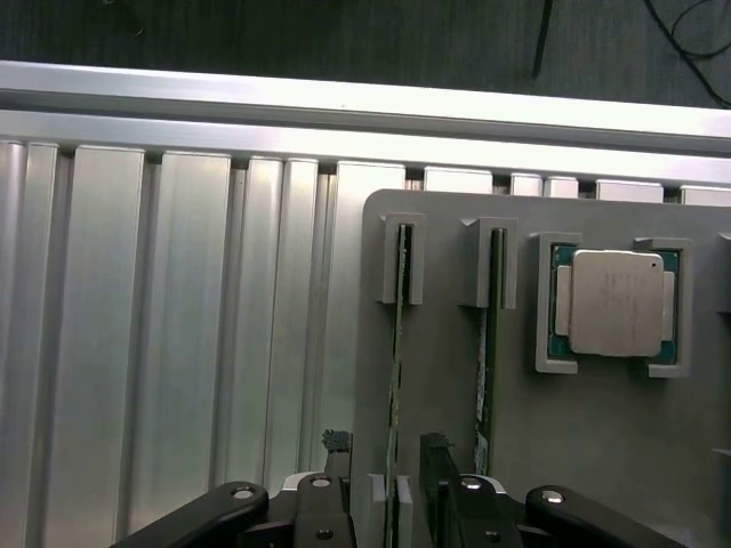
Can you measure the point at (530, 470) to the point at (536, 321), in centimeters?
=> approximately 7 cm
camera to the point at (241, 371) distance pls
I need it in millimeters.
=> approximately 198 mm
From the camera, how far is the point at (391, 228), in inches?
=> approximately 7 in
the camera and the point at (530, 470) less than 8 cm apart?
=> no
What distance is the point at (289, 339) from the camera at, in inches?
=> approximately 8 in
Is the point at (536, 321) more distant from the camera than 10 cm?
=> yes
